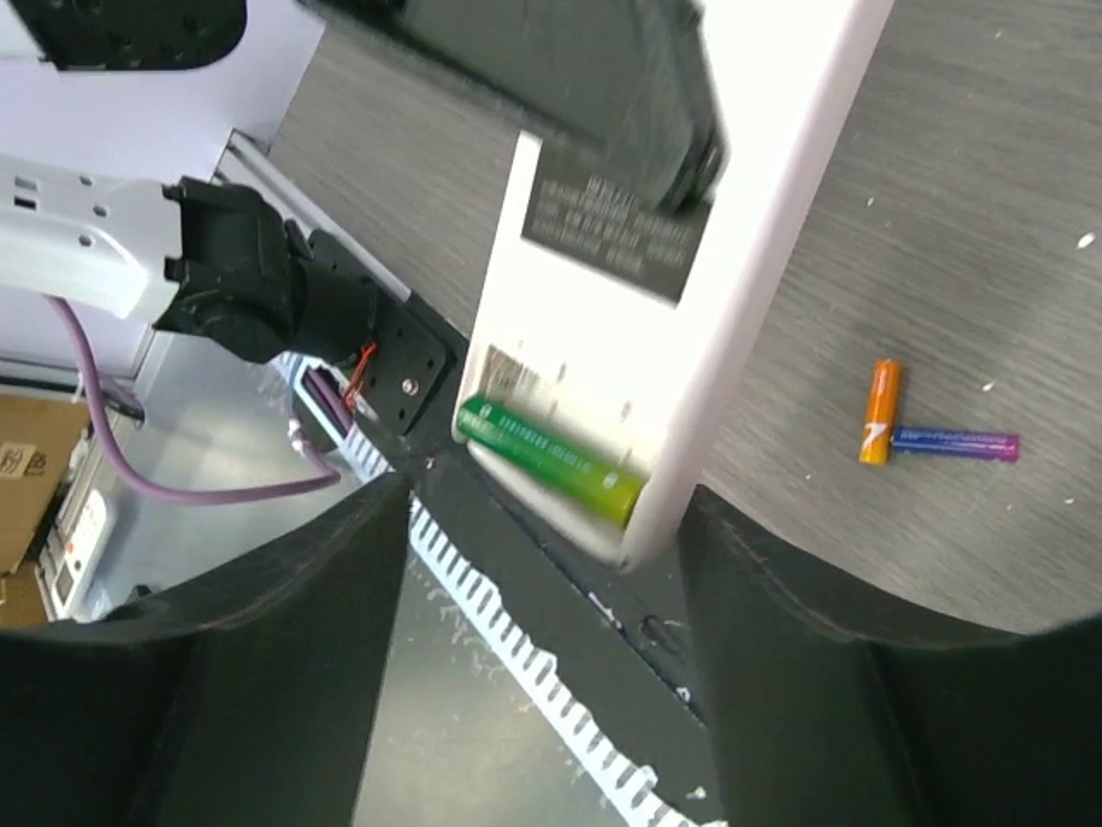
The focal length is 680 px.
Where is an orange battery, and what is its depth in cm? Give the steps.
Position in the image: (889, 371)
Endpoints: (871, 464), (890, 361)
Span in pixels = √((890 - 871)² + (464 - 361)²) = 105 px
Actual span ≈ 4.3 cm
Depth = focal length × actual span / span in pixels = 680 × 4.3 / 105 = 27.8 cm
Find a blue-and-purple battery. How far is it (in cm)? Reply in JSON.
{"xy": [908, 440], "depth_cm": 26.7}
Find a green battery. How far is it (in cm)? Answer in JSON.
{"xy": [563, 466], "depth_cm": 12.5}
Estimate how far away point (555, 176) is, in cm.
11.5
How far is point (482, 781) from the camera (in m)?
0.376
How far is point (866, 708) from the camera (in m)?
0.060
